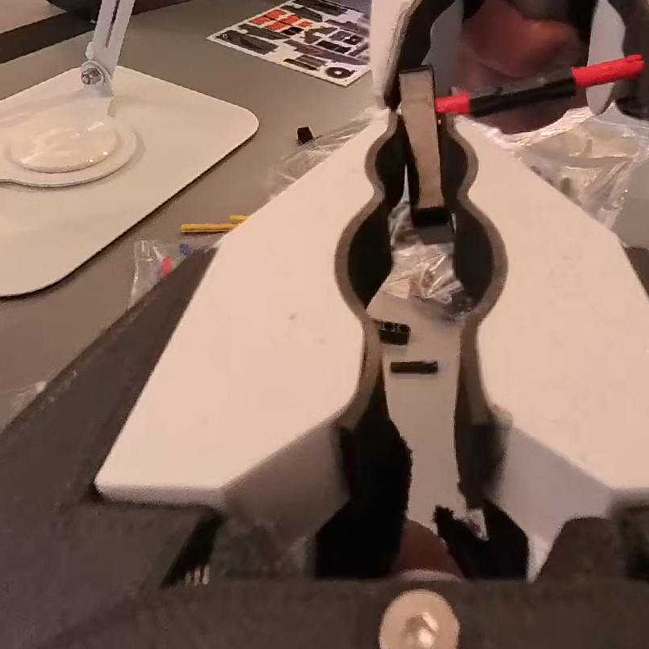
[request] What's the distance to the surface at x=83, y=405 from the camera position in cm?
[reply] 8.0 centimeters
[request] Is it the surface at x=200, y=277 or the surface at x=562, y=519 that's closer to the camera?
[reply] the surface at x=562, y=519
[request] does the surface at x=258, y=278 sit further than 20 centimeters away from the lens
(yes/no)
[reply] no
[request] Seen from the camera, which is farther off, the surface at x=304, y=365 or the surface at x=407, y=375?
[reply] the surface at x=407, y=375
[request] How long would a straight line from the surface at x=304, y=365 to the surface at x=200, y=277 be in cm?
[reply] 2.3 centimeters
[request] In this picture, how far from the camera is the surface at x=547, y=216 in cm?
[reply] 9.4 centimeters
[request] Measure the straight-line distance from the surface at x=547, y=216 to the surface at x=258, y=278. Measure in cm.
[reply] 4.4 centimeters
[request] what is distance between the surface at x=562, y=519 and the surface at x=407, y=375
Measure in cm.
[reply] 26.2 centimeters
